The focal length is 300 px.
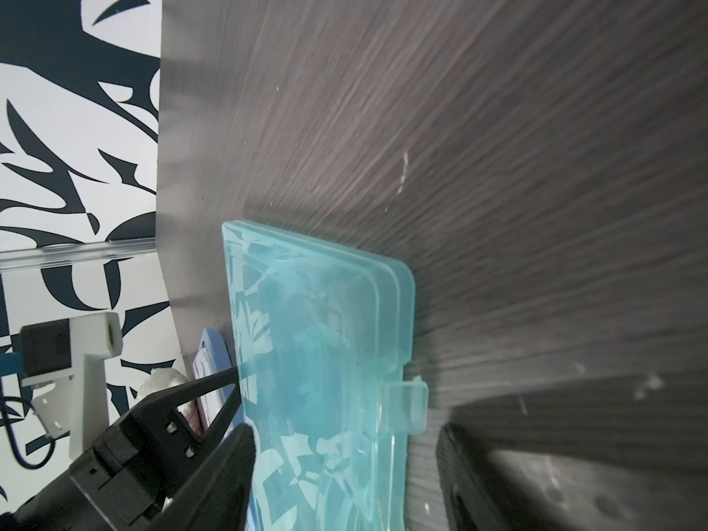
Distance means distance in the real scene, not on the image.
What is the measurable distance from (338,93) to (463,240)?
0.07 metres

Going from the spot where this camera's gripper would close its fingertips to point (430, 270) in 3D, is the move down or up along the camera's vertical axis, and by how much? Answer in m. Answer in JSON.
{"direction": "up", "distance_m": 0.050}

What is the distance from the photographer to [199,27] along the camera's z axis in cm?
23.1

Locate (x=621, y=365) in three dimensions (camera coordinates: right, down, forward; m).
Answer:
(0.052, 0.018, 0.057)

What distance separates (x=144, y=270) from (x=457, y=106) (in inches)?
35.45

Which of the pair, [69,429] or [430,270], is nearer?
[430,270]

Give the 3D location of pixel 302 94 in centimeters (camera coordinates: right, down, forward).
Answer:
(-2.2, -6.9, 12.9)

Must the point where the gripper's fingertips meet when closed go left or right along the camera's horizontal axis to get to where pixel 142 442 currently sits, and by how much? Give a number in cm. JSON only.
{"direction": "left", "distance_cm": 13.6}

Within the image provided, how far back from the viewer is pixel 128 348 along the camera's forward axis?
0.71 meters

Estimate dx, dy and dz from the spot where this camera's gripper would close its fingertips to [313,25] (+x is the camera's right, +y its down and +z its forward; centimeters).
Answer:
(-1.6, -13.8, 2.0)

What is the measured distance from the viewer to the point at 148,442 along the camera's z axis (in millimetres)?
196

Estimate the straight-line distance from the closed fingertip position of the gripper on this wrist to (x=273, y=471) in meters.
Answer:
0.14

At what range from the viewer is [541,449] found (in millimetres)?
72

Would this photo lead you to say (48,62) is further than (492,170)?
Yes

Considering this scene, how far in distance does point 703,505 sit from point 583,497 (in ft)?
0.07

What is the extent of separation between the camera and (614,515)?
0.203ft

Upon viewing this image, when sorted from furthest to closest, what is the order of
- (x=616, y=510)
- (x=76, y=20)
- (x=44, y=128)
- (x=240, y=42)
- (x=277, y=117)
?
(x=44, y=128) → (x=76, y=20) → (x=240, y=42) → (x=277, y=117) → (x=616, y=510)

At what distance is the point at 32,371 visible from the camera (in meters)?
0.18

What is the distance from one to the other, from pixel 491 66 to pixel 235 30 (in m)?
0.17

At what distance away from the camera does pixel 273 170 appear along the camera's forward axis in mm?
165

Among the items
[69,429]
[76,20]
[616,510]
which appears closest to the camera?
[616,510]

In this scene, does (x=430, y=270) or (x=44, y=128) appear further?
(x=44, y=128)

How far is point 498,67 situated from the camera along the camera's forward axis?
0.216 ft

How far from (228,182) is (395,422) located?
212mm

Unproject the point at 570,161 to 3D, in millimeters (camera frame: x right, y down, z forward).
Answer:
(43, -19, 58)

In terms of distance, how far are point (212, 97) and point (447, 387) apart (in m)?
0.25

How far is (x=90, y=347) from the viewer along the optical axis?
0.19 m
